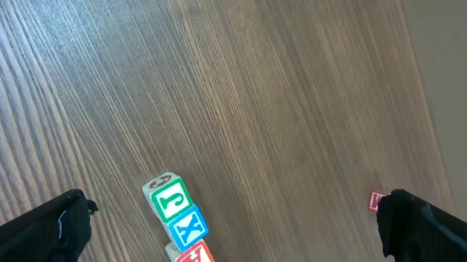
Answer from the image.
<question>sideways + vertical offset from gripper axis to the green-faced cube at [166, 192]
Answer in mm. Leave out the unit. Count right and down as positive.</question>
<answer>[-61, 113]</answer>
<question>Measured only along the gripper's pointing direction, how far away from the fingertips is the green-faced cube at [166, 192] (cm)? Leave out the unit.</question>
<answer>12.5</answer>
